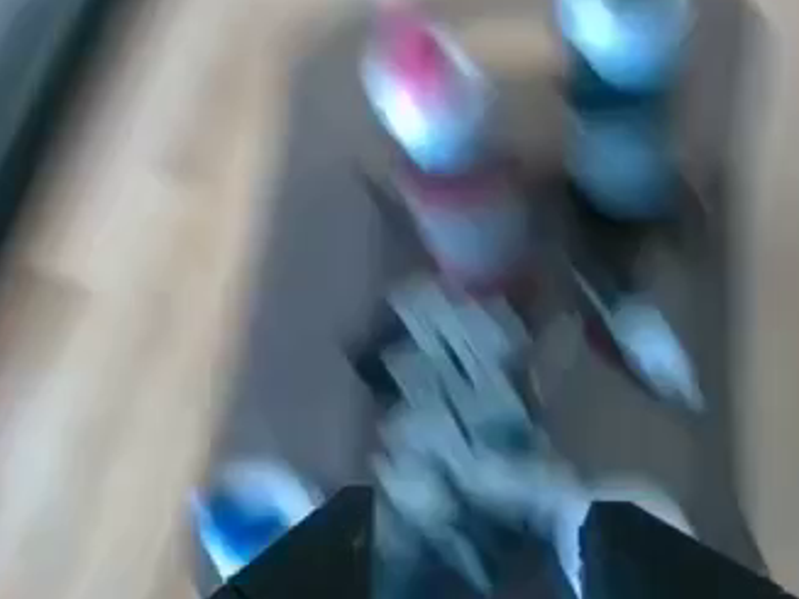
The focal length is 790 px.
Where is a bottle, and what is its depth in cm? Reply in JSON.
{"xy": [626, 11], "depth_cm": 20.9}
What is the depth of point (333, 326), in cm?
31.5
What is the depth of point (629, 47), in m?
0.212
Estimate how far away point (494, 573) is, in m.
0.258
